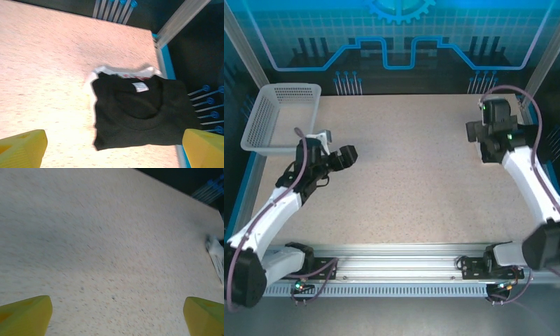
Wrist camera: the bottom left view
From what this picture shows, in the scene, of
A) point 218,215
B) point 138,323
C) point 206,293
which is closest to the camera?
point 138,323

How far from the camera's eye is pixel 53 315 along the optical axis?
0.231m

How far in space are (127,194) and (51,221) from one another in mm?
240

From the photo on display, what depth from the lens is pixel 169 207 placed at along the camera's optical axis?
1.696ft

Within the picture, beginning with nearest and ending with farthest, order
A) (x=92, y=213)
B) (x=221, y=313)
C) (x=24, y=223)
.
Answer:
(x=221, y=313) → (x=24, y=223) → (x=92, y=213)

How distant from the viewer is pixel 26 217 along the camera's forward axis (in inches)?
10.48

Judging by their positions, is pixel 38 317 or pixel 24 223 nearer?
pixel 38 317

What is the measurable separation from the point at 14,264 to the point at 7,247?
3.0 centimetres

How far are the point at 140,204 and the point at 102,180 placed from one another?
129 millimetres

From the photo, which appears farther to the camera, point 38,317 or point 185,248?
point 185,248

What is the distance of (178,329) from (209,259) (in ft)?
0.992

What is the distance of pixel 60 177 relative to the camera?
33.5 cm

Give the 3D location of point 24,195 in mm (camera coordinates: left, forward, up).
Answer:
(164, 279, 106)

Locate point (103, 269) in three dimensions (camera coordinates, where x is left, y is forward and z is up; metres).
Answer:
(0.017, 0.301, -0.036)

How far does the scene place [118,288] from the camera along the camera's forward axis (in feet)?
0.990

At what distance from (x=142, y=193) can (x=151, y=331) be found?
38.5 centimetres

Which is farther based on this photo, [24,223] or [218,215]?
[218,215]

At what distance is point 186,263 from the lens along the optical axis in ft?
1.453

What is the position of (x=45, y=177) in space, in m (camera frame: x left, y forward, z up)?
(0.142, 0.316, 0.159)

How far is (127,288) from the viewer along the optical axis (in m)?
0.312

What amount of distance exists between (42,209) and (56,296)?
16.6 cm

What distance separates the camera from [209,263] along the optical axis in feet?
1.658

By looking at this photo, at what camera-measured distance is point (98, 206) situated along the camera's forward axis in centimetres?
35.8
